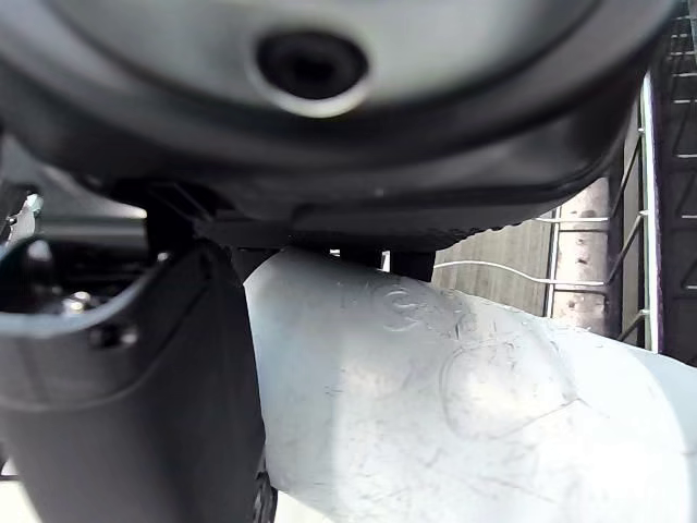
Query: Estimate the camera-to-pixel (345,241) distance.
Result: 10.9 centimeters.
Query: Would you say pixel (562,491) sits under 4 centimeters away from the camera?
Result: No.
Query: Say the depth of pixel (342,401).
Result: 7.6 centimeters.
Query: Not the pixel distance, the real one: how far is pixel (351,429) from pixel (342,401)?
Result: 0.6 centimeters.
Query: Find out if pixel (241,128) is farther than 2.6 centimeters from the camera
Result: Yes.
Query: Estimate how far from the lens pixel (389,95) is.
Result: 4.6 centimeters.
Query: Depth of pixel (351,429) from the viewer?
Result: 7.4 centimeters.
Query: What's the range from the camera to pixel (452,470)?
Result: 7.0 centimeters.
